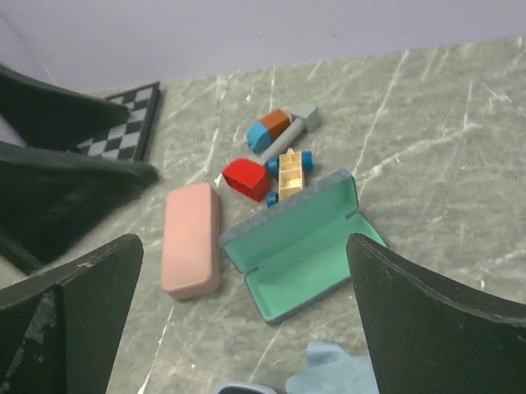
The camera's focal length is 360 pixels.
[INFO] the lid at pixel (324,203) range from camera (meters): 0.393
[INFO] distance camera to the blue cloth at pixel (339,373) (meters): 0.326
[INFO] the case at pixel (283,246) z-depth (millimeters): 415
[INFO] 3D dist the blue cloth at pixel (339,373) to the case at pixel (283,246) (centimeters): 14.4
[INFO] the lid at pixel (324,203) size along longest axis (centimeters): 15.8
